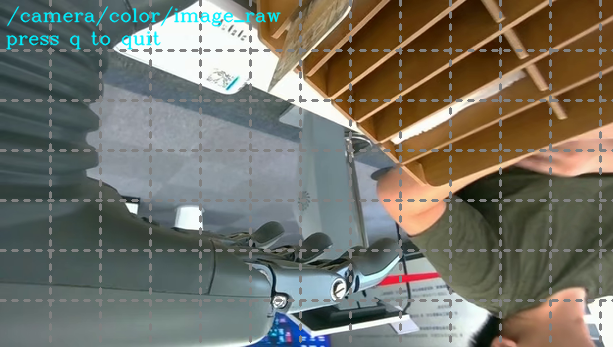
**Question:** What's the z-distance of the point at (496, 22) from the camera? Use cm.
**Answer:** 16.6cm

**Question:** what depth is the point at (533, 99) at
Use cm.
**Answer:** 19.2cm

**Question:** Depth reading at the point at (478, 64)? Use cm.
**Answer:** 19.4cm

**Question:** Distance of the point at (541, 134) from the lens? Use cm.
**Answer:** 21.2cm

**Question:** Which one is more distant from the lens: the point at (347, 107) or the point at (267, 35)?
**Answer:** The point at (347, 107)

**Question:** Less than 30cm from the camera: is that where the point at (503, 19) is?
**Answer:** Yes

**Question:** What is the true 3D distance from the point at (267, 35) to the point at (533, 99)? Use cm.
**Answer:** 16.2cm

